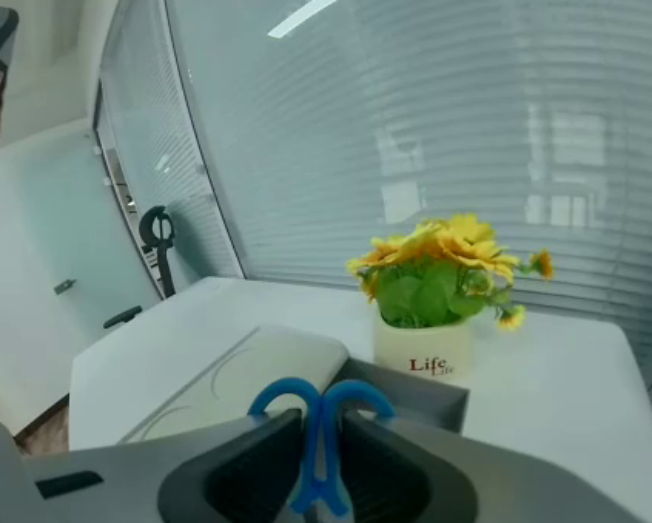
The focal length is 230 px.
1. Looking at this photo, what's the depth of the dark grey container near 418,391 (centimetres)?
~18.3 cm
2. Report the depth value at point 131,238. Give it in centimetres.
~178.0 cm
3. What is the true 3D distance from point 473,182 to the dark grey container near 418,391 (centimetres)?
~30.1 cm
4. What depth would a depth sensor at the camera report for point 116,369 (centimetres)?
~38.5 cm
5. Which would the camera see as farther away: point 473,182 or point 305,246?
point 305,246
